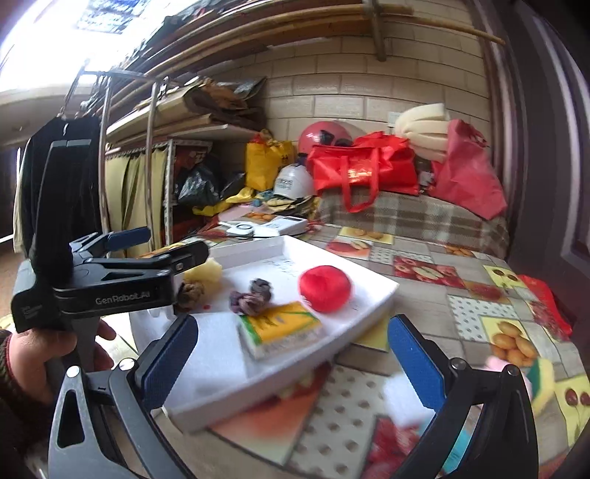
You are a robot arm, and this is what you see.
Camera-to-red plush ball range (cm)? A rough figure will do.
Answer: 27 centimeters, roughly.
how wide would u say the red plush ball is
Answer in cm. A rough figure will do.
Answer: About 6 centimeters across.
